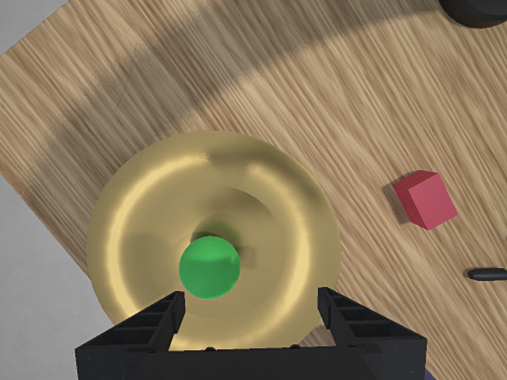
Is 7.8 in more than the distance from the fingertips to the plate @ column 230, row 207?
Yes

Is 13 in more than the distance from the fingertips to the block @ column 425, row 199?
Yes

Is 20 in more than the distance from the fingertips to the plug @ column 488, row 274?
Yes

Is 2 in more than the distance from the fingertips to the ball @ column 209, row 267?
No

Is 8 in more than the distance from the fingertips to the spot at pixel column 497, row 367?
No

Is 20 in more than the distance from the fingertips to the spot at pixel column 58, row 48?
Yes

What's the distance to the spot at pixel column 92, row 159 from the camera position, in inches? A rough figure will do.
11 in

